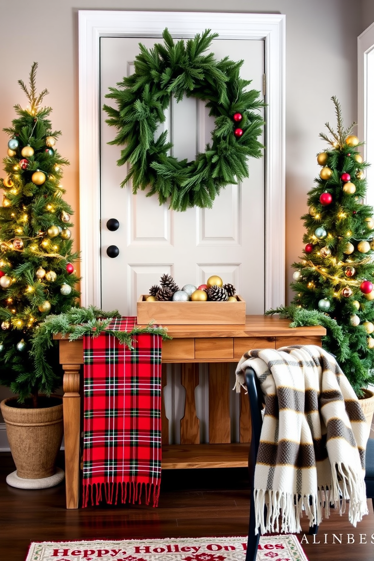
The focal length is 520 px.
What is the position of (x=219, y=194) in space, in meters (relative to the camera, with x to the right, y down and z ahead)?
(0.19, -0.49, 2.94)

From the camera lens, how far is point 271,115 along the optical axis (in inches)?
115

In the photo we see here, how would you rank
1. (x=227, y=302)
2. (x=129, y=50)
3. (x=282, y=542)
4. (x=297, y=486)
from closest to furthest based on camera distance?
(x=297, y=486) → (x=282, y=542) → (x=227, y=302) → (x=129, y=50)

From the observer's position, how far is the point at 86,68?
286 cm

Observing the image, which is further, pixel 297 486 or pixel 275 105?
pixel 275 105

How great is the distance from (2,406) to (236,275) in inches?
56.0

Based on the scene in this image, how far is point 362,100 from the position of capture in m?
2.91

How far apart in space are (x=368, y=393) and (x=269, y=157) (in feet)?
4.53

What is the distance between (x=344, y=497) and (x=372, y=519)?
2.83ft

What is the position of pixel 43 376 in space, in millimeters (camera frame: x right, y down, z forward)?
(-682, 457, 2465)

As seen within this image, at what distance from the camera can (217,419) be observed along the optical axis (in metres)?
2.89

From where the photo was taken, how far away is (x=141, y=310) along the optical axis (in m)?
2.42

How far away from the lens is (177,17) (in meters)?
2.86

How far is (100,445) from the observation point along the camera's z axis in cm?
226

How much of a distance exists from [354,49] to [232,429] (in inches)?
89.9

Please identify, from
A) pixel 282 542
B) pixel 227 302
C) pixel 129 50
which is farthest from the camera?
pixel 129 50

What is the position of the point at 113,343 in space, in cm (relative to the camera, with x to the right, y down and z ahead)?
(-32, 27, 223)

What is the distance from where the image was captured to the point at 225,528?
6.97 ft

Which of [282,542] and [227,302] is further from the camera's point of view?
[227,302]

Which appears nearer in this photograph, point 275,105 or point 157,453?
point 157,453

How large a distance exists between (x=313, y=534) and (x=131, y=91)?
2.23 meters

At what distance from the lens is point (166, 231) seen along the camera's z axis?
294cm

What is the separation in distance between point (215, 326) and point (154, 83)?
4.34 ft
